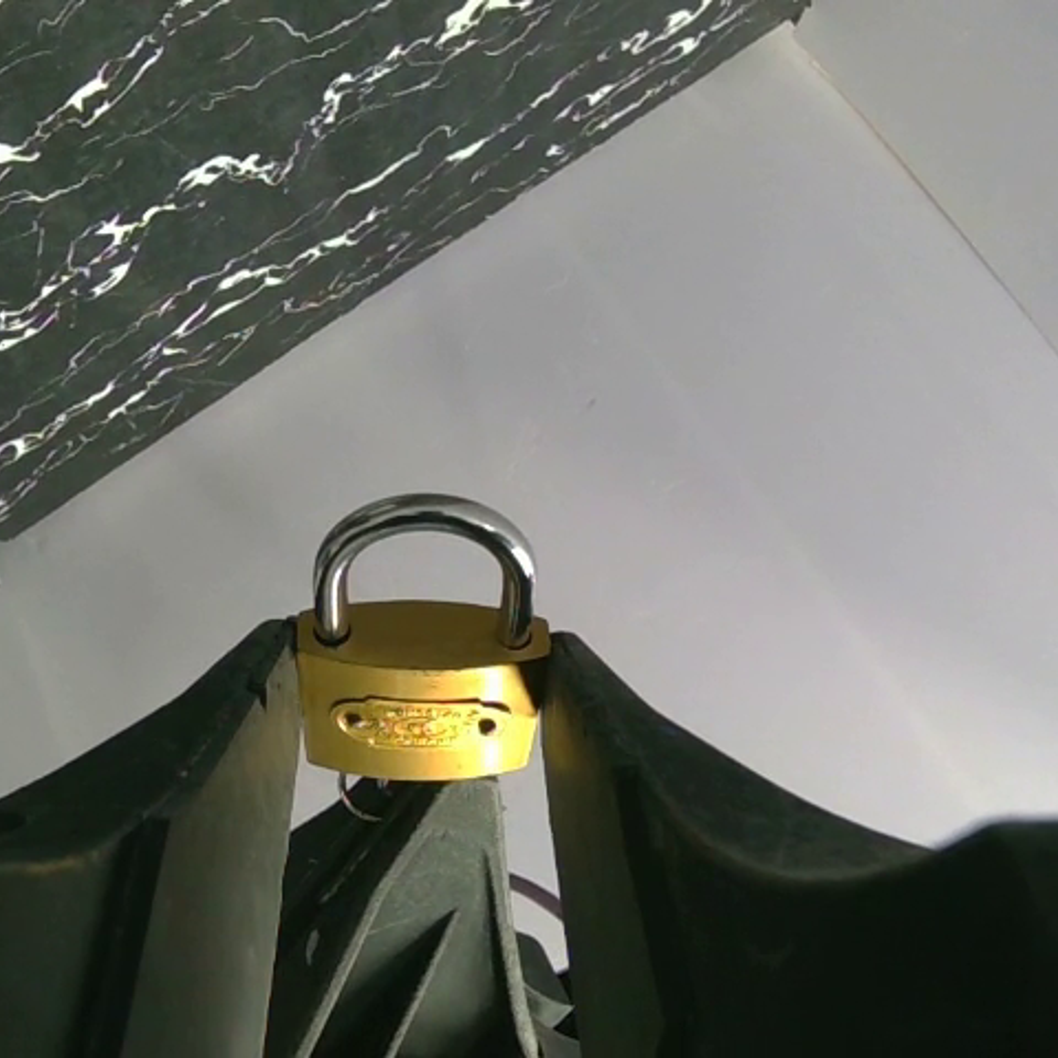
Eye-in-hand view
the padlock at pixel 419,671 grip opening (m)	0.039
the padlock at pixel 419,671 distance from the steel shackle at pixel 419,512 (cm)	2.3
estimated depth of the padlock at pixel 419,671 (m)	0.140
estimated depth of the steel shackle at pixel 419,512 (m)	0.143
